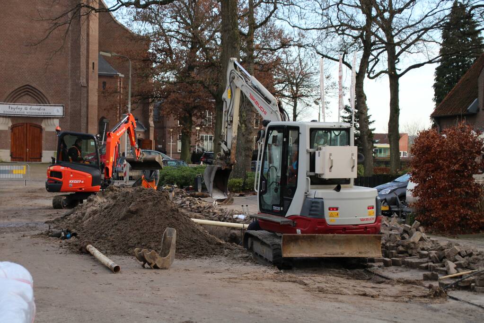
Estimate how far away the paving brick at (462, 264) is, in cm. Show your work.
Edges: (455, 264), (468, 263)
Actual size ~ 24.0 cm
Size in pixels = sqrt((468 - 455)**2 + (264 - 263)**2) = 13 px
Focal length ~ 560 px
Distance = focal length * actual size / size in pixels = 560 * 24.0 / 13 = 1033.8 cm
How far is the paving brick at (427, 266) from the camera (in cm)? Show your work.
Edges: (418, 268), (433, 268)
Actual size ~ 27.8 cm
Size in pixels = 433 - 418 = 15 px
Distance = focal length * actual size / size in pixels = 560 * 27.8 / 15 = 1037.9 cm
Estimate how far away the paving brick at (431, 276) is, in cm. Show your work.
Edges: (422, 276), (438, 276)
Actual size ~ 26.6 cm
Size in pixels = 438 - 422 = 16 px
Distance = focal length * actual size / size in pixels = 560 * 26.6 / 16 = 931.0 cm
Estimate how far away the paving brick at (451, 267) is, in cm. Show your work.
Edges: (447, 260), (451, 274)
Actual size ~ 25.0 cm
Size in pixels = sqrt((451 - 447)**2 + (274 - 260)**2) = 15 px
Distance = focal length * actual size / size in pixels = 560 * 25.0 / 15 = 933.3 cm
